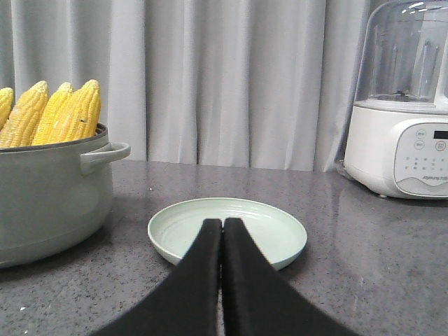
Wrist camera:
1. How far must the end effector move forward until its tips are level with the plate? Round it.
11 in
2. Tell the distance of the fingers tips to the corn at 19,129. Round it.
17 in
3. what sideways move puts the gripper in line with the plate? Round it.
right 3 in
